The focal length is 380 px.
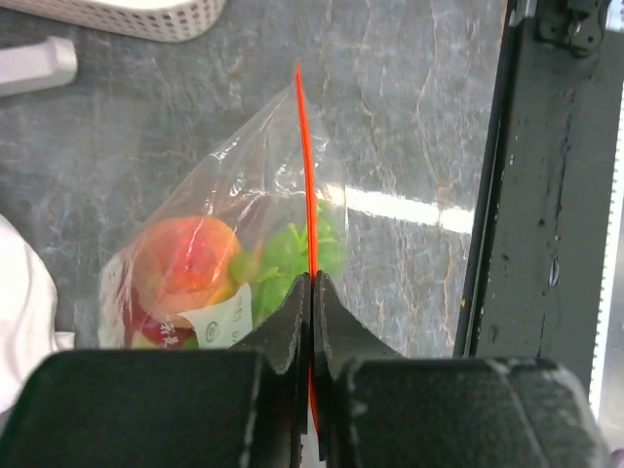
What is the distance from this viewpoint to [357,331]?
0.296 feet

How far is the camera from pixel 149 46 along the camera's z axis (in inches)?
13.87

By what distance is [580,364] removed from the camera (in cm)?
35.8

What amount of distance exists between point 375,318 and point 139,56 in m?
0.325

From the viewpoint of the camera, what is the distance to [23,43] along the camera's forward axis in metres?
0.343

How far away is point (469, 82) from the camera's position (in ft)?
1.239

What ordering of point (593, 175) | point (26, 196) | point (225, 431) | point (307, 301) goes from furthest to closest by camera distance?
point (593, 175) > point (26, 196) > point (307, 301) > point (225, 431)

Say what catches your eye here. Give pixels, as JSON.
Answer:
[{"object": "zipper", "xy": [304, 155]}]

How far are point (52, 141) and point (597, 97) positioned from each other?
0.527 meters

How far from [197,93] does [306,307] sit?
0.306 meters

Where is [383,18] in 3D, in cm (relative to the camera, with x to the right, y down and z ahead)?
(6.5, -21.6, 37.6)

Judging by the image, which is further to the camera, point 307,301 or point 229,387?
point 307,301

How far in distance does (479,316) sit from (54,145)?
0.418 meters

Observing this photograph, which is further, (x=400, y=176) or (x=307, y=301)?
(x=400, y=176)

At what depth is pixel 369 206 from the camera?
1.170ft

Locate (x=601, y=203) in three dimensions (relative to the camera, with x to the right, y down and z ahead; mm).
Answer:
(281, -32, 374)

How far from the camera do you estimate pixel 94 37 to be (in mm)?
349

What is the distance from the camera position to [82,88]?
0.344 m
